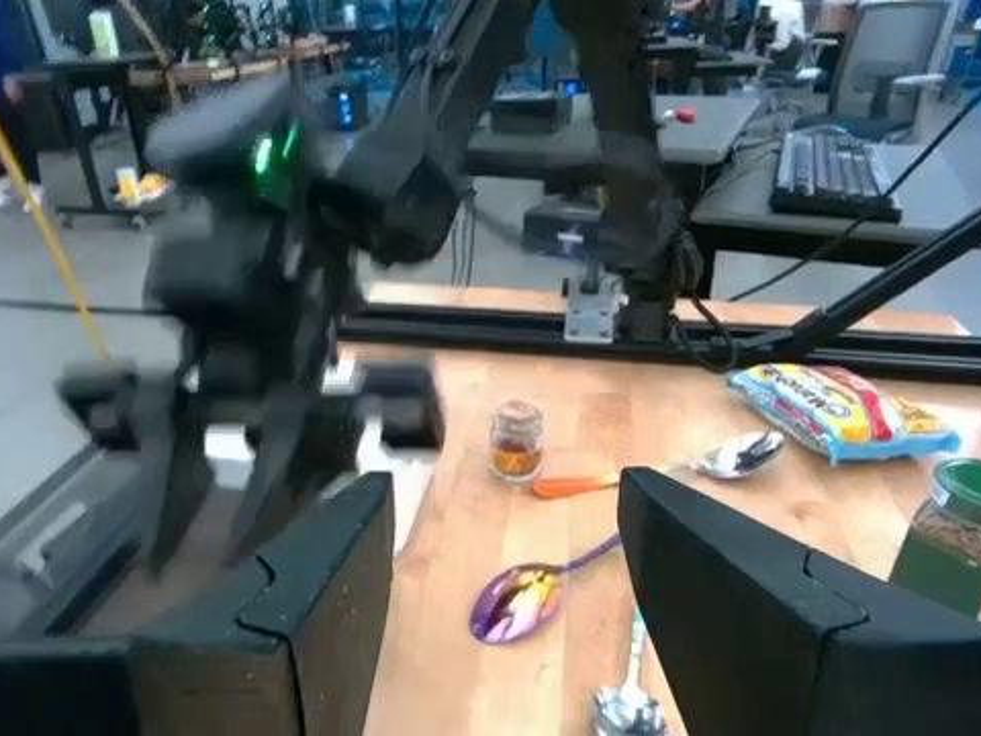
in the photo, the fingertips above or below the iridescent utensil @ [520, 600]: above
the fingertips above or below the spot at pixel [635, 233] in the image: below
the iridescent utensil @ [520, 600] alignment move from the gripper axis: 4 cm to the right; 22 cm down
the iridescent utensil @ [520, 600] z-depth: 41 cm
